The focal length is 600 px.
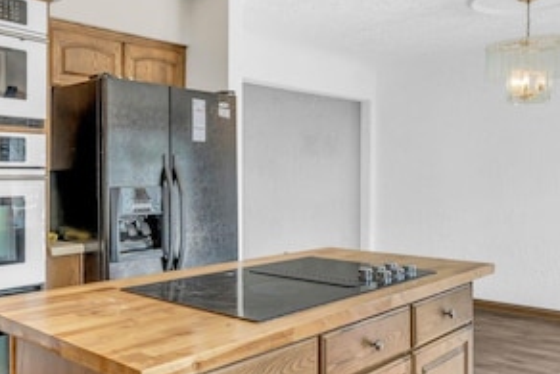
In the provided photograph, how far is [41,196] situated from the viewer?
291cm

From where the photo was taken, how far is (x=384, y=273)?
194cm

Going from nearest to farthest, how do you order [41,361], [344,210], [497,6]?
[41,361] → [497,6] → [344,210]

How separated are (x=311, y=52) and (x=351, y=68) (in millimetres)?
640

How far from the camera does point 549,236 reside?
527 centimetres

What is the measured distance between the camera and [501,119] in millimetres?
5521

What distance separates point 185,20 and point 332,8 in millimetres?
1084

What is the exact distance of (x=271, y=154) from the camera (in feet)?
18.0

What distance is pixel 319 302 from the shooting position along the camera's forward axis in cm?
165

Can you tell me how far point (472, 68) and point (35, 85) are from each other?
13.7 ft

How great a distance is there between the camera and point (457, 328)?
216 cm

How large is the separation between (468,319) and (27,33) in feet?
7.64

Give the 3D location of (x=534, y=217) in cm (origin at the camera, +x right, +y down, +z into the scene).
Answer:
(224, 27, 536)

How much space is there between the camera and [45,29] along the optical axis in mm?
2889

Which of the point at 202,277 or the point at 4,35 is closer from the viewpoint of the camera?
the point at 202,277

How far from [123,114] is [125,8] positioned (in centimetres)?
101

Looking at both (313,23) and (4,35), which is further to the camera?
(313,23)

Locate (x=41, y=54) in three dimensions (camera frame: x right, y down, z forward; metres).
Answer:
(-1.16, -0.65, 2.88)

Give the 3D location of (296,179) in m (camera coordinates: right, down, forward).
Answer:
(0.15, -0.08, 5.73)

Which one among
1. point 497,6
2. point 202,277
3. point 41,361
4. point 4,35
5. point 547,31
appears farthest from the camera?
point 547,31

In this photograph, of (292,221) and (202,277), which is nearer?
(202,277)

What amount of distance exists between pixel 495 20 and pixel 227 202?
8.55 ft

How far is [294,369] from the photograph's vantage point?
1.48 metres
